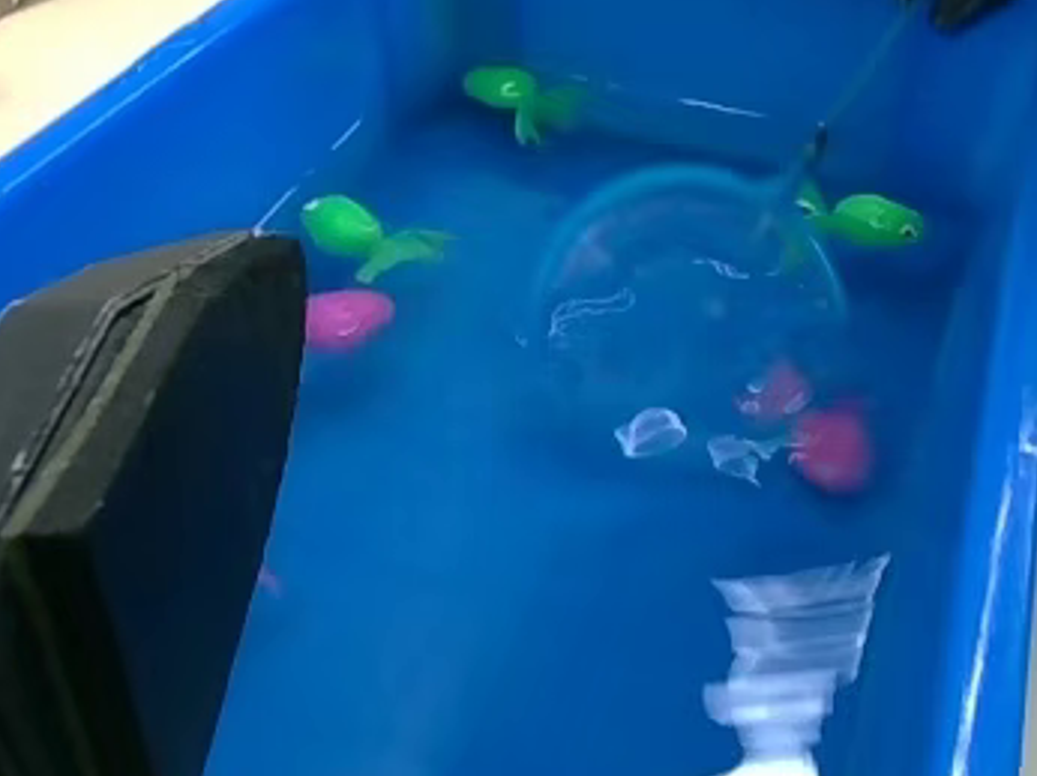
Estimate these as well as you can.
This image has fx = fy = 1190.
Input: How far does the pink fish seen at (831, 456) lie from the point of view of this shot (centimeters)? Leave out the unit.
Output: 24.9
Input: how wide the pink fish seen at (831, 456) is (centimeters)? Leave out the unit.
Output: 1.6
